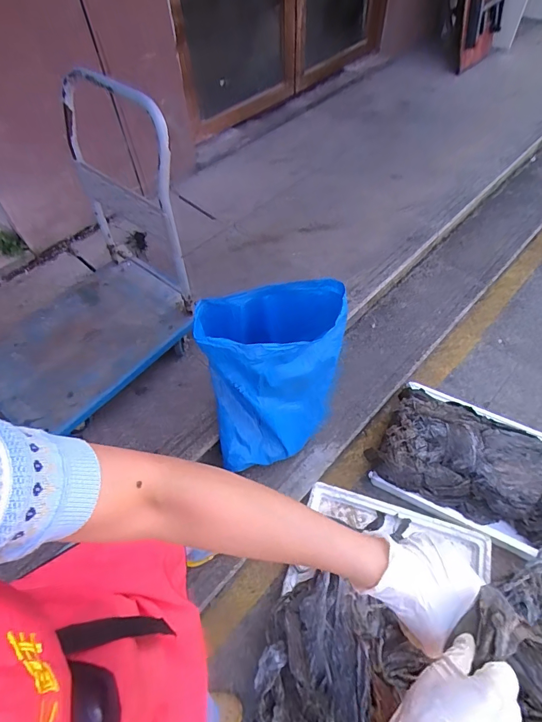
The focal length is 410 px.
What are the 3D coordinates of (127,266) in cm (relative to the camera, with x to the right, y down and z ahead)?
(-55.0, -36.4, 155.7)

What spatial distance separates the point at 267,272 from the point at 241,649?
136.3 cm

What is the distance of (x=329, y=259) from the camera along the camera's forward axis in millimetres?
1732

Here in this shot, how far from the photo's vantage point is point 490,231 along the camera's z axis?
1999mm

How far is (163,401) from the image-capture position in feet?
4.66

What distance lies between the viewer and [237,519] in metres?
0.34

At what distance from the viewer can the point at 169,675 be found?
554 millimetres

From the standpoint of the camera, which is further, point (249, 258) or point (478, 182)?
point (478, 182)

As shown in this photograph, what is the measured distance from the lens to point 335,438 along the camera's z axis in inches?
57.16

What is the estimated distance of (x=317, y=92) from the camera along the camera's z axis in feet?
7.86

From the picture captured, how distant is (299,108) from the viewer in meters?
2.27

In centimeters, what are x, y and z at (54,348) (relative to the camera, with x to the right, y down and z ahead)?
(-73.9, -4.2, 138.7)

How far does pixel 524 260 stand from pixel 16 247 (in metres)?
2.39

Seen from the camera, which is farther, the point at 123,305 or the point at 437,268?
the point at 437,268

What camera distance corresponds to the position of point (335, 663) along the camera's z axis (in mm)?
1088

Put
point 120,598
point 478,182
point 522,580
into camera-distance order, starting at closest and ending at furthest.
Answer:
point 120,598
point 522,580
point 478,182

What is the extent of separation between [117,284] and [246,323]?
27.05 inches

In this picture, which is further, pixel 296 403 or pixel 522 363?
pixel 522 363

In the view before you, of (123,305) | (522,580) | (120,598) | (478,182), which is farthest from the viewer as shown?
(478,182)

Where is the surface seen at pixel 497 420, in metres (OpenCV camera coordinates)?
(0.820, 0.216, 1.466)

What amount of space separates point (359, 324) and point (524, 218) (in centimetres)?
106.8

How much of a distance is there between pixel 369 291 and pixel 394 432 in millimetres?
597

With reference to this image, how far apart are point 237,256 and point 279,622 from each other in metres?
1.36
